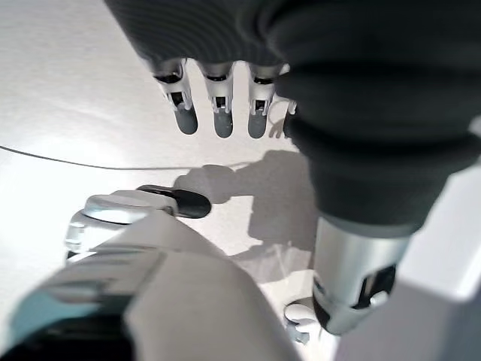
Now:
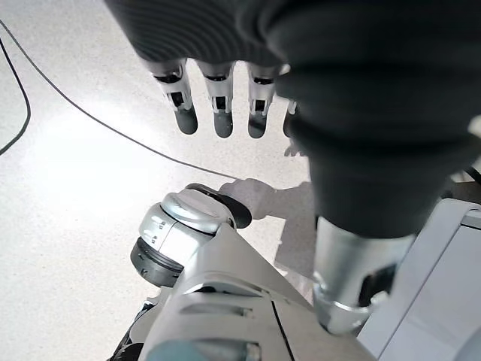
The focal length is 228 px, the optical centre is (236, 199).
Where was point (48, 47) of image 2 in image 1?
out of view
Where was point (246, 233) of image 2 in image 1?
[208, 221]
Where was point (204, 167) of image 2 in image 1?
[147, 167]
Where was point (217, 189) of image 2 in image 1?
[168, 185]
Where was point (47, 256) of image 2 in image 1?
[11, 302]
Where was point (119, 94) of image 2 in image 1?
[32, 115]
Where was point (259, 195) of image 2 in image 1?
[212, 179]
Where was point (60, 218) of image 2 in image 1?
[11, 260]
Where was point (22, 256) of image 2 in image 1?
out of view
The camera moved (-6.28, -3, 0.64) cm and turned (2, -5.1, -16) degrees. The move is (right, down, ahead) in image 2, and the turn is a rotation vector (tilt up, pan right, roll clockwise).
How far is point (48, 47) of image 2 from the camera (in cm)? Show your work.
Match in image 1: out of view, so can't triangulate
Depth ≈ 55.3 cm
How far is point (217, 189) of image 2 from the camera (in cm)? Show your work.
Match in image 1: (168, 185)
Lens distortion: small
Corrected for the turn = (168, 185) rotated by (-2, 5.1, 16) degrees = (195, 178)
Shift in x = 195 - 217 = -22 px
Pixels from centre = 195 - 236 = -41 px
Depth = (focal length × move right - pixels from centre × move ahead) / shift = (228 × (-6.28) - (-41) × 0.64) / (-22) = (-1431.84 - (-26.24)) / (-22) = -1405.6 / (-22) = 63.9 cm
